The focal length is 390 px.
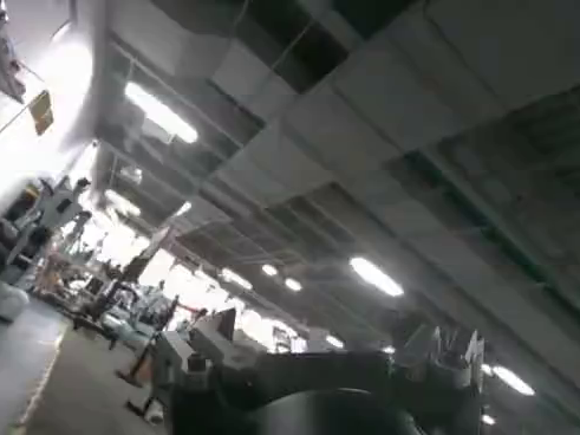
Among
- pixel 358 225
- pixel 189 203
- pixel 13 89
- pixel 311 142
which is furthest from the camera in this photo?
pixel 189 203

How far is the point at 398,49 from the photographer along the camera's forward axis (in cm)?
301.0

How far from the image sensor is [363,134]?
4.18m

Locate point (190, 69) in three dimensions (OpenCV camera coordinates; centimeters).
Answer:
(-150.4, -224.4, 597.6)

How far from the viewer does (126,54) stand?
21.203 ft

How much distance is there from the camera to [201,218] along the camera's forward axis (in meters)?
10.31

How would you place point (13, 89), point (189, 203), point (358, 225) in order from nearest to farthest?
point (13, 89) < point (358, 225) < point (189, 203)

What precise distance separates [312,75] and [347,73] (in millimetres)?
1653

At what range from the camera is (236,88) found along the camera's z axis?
6075mm

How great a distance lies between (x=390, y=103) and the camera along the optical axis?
3541 millimetres

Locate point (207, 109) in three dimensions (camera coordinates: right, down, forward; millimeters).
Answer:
(-1396, -1821, 6656)

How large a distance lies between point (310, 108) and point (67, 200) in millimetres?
3047

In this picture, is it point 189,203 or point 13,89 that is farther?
point 189,203

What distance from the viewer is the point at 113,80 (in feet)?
25.59

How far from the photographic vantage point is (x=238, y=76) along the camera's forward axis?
577.7 centimetres

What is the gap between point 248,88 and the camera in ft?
19.28

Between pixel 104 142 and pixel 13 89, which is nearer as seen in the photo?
pixel 13 89

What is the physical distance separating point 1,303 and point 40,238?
0.89m

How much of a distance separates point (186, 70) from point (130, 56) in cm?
119.5

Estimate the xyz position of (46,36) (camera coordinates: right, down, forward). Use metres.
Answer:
(-2.737, -2.035, 4.427)

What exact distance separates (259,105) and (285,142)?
1012 millimetres

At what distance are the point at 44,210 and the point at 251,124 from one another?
11.635 feet
